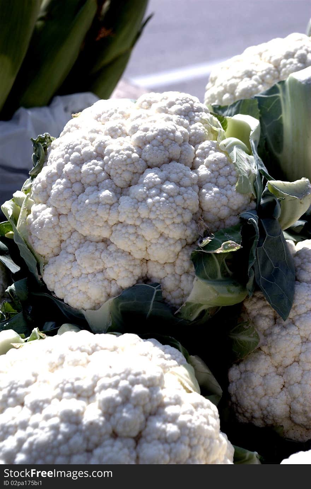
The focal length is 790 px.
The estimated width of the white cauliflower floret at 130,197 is 170 mm.
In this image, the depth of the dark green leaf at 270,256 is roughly 568 mm.
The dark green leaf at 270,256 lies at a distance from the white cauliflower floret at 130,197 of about 110 mm.
